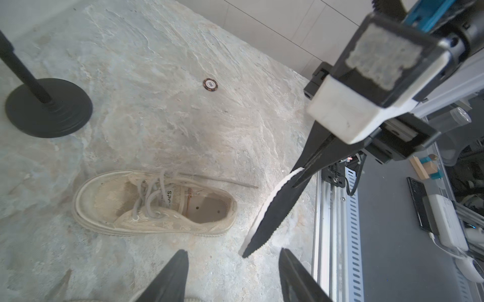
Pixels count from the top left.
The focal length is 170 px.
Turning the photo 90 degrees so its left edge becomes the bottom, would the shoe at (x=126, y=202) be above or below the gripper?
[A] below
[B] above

A

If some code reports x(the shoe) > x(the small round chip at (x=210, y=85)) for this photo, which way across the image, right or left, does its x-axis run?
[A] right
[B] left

B

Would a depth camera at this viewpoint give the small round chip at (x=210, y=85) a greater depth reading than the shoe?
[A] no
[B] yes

B

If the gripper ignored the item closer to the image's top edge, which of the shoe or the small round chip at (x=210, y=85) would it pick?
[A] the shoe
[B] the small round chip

A

